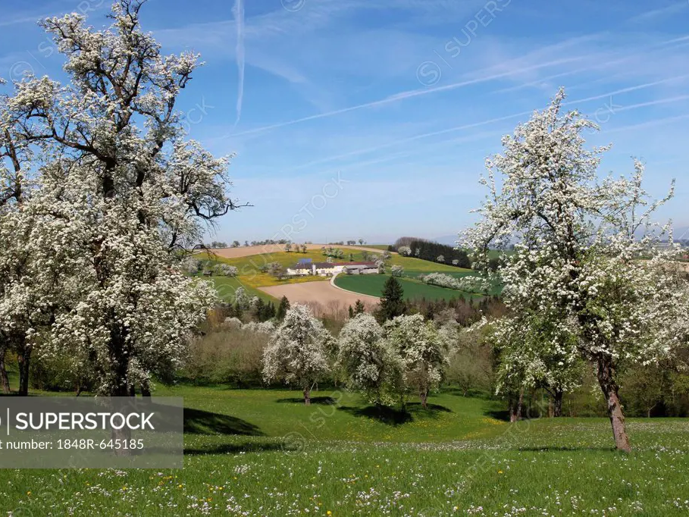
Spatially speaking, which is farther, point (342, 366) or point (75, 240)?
point (342, 366)

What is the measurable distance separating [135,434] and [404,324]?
51.1 m

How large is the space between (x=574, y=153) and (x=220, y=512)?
54.0 feet

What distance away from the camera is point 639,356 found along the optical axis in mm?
18292

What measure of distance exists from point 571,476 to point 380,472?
530 cm

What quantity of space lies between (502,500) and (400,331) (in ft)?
207

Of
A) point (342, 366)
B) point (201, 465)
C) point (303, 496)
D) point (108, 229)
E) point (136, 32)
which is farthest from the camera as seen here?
point (342, 366)

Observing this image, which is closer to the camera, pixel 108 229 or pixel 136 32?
pixel 108 229

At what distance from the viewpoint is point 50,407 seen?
32.9 m

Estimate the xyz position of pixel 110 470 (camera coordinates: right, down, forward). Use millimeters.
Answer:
(-6924, 6268, 15613)

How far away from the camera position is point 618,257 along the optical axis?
57.9 feet

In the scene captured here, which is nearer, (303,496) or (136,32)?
(303,496)

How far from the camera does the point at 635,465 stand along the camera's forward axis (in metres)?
15.4

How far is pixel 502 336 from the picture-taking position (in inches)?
789

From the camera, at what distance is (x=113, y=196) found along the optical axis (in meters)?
22.5

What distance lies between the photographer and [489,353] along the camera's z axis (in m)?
79.4

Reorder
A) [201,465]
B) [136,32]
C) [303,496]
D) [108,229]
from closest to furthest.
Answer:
[303,496]
[201,465]
[108,229]
[136,32]

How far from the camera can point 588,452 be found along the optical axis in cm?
1817

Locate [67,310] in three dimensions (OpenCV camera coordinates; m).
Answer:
(-10.42, 1.95, 19.85)

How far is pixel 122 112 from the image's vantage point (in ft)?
75.7

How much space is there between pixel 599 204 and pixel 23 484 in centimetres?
2008

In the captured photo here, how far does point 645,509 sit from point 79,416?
30067 mm

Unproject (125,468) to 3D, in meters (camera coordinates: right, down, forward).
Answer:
(-6.67, 6.41, 16.08)
